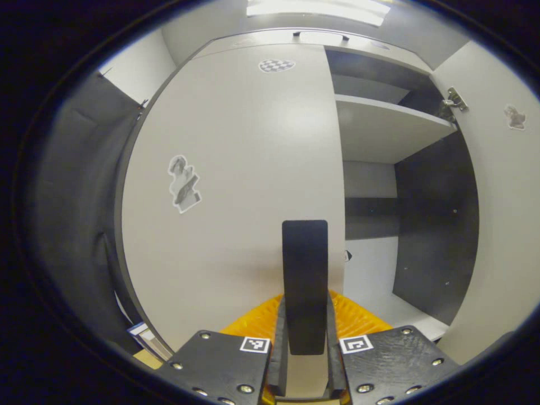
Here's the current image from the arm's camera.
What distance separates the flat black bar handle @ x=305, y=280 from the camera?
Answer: roughly 10.3cm
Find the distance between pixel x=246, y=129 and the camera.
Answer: roughly 17.1cm
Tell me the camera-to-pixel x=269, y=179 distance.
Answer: roughly 16.1cm
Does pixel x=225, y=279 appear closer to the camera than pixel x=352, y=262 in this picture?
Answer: yes
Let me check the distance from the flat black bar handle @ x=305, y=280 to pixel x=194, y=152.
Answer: roughly 17.1cm
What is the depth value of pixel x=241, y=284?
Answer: roughly 15.2cm
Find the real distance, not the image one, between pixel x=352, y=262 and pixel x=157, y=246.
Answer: roughly 42.5cm
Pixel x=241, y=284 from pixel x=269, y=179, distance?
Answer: roughly 11.4cm
